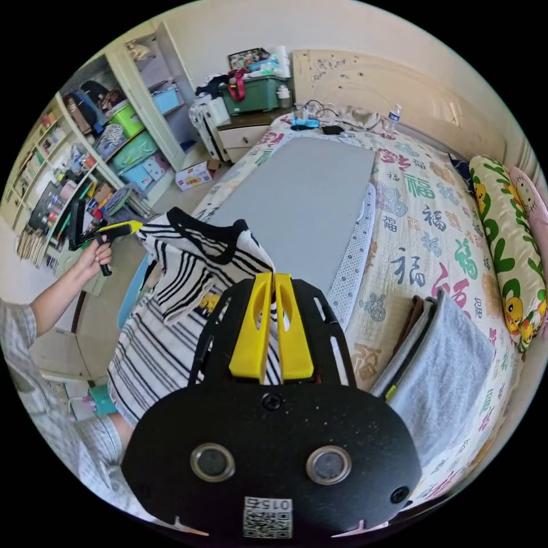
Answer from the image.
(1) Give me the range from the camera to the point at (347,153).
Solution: The point at (347,153) sits about 30.0 in away.
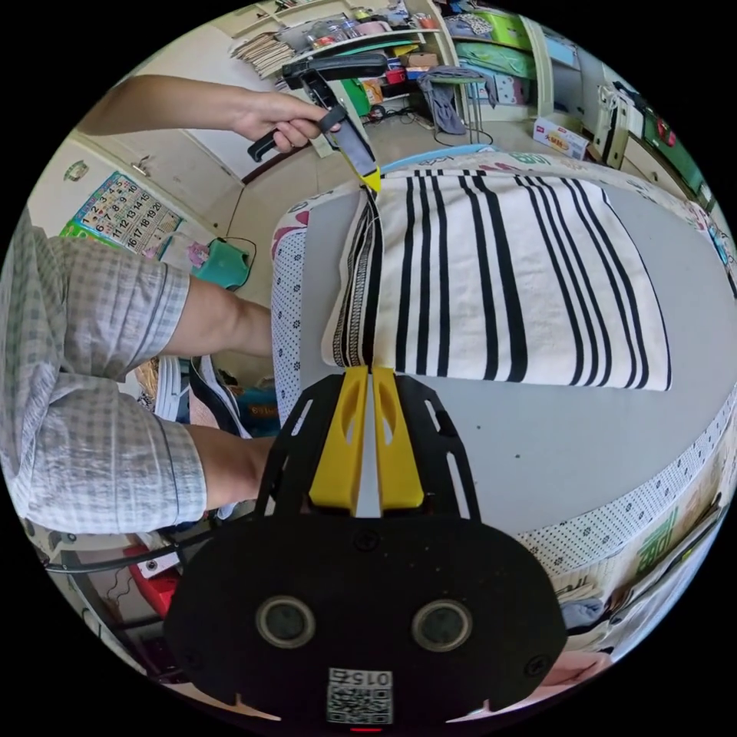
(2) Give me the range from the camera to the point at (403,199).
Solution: The point at (403,199) sits about 11.2 in away.
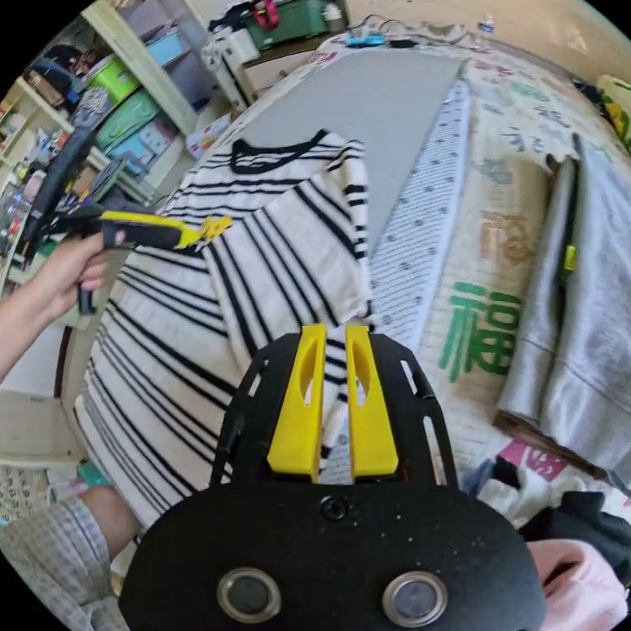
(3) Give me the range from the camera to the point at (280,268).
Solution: The point at (280,268) sits about 14.6 in away.
